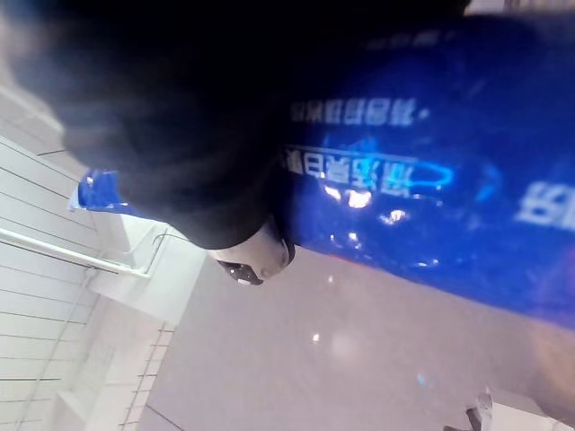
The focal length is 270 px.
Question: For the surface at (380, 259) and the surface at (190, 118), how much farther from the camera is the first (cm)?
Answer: About 2.1 cm

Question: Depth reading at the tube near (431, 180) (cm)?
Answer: About 6.6 cm

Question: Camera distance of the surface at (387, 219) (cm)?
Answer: About 7.2 cm

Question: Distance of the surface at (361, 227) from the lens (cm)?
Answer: About 7.4 cm

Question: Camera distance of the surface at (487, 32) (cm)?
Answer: About 4.6 cm

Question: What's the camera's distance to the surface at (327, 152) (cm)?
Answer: About 7.4 cm

